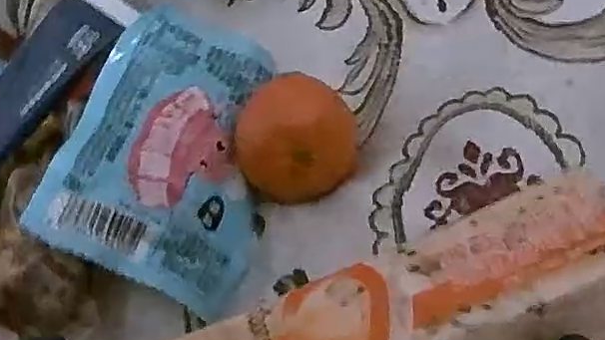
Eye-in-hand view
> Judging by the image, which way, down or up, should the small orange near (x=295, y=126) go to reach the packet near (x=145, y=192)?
Down.
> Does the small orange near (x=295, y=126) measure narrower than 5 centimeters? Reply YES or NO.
YES.
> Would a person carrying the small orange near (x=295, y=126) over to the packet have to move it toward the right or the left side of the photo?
Left.
